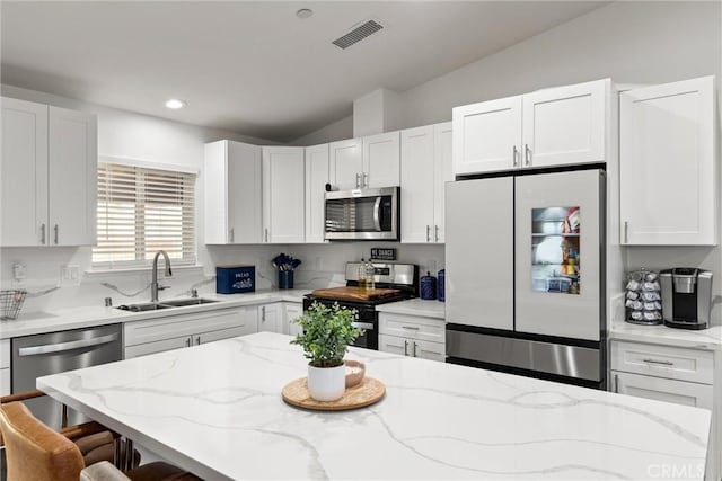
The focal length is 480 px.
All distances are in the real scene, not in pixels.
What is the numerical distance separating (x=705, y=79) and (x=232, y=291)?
372 centimetres

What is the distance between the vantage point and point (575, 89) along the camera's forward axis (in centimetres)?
271

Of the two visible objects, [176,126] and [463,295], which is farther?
[176,126]

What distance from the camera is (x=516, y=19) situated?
10.7 ft

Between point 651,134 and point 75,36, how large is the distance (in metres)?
3.34

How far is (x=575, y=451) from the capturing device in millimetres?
1165

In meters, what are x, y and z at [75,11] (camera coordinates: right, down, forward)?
(-1.50, -1.20, 2.54)

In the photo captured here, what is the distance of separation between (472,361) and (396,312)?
672 mm

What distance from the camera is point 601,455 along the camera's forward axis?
3.74 ft

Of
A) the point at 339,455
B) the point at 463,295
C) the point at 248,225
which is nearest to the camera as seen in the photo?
the point at 339,455

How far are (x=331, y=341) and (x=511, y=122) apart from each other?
2.05m

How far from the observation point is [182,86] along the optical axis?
139 inches

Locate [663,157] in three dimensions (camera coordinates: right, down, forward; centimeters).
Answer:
(173, -48, 275)

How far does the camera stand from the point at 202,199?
436cm

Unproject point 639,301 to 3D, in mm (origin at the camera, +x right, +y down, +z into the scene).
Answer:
(1647, 361, 2861)

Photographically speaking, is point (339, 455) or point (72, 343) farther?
point (72, 343)

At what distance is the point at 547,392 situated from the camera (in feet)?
5.27

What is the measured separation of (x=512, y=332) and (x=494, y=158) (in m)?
1.07

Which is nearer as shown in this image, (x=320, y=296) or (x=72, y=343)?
(x=72, y=343)

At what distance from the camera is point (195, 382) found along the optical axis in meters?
1.75

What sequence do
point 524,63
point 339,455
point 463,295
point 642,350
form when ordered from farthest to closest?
1. point 524,63
2. point 463,295
3. point 642,350
4. point 339,455

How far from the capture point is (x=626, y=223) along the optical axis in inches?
112

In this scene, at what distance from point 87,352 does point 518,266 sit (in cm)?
264
